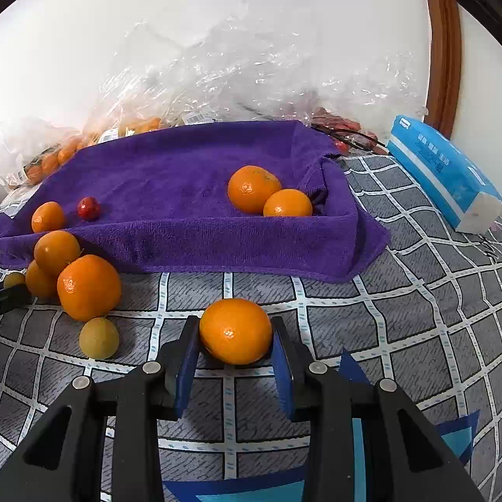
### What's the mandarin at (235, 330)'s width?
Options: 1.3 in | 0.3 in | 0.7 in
1.3 in

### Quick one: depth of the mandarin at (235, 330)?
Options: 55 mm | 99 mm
99 mm

